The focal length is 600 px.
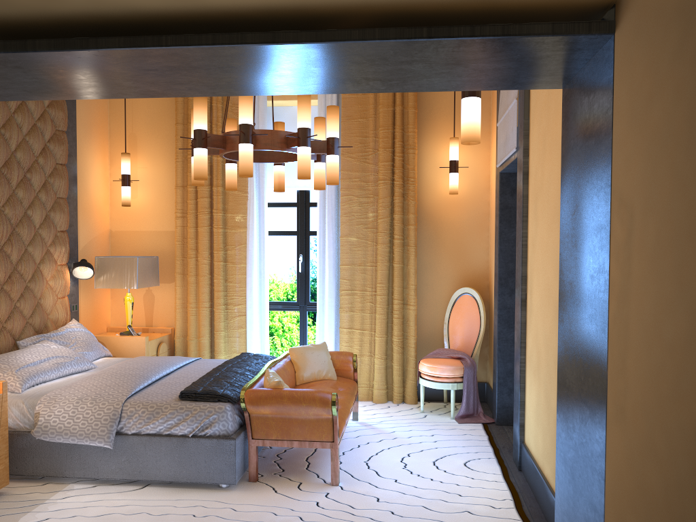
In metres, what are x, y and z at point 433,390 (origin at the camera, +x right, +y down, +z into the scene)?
(0.85, 1.16, 6.01)

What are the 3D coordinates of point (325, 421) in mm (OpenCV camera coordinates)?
(-139, 934, 3802)

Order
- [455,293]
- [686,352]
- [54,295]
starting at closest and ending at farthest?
[686,352] → [54,295] → [455,293]

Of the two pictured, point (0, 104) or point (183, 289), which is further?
point (183, 289)

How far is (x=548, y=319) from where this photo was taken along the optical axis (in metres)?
3.42

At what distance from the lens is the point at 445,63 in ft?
6.45

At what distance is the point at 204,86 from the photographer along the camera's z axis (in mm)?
2256

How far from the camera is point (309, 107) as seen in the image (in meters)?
3.79

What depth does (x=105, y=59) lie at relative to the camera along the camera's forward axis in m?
1.94

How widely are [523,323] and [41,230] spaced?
12.8 ft

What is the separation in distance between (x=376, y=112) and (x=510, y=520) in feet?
12.8

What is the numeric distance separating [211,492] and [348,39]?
9.60ft

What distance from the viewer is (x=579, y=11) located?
1.76 metres

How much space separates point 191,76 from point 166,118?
4.37m

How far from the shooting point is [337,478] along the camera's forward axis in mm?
3809

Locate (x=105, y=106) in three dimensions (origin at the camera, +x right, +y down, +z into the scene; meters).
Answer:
(-2.49, -1.72, 6.20)

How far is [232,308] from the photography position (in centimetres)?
606

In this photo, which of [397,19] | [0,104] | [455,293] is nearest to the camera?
[397,19]

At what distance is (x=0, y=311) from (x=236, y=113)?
280cm

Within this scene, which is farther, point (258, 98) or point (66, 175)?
point (258, 98)

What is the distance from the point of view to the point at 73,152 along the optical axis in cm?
552

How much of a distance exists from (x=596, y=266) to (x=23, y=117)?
4.56 meters
